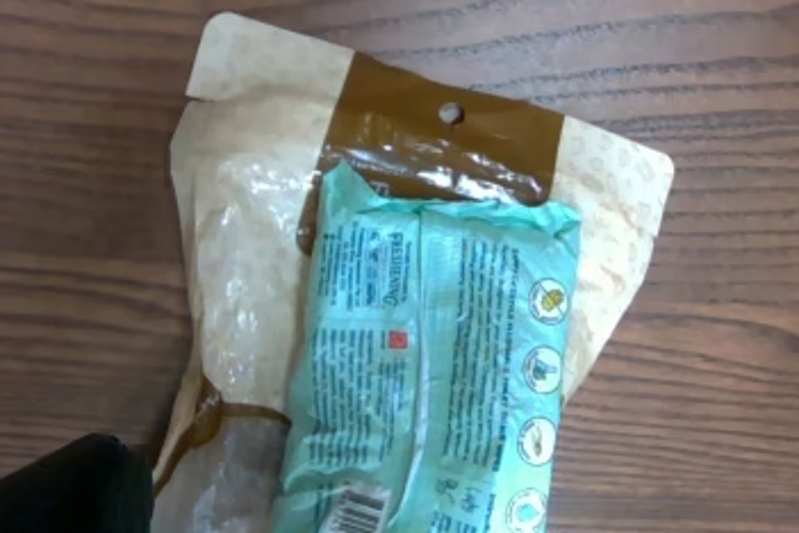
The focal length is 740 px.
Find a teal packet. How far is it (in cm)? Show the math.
Location: (408, 527)
Opposite edges: (291, 393), (555, 424)
Apparent size = √((555 − 291)² + (424 − 393)²) = 266 px
Actual size ≈ 7.3 cm
Distance from the camera = focal length × actual size / apparent size = 740 × 7.3 / 266 = 20.3 cm
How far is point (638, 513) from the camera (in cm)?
26.8
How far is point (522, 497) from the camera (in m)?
0.197
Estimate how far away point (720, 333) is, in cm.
26.3
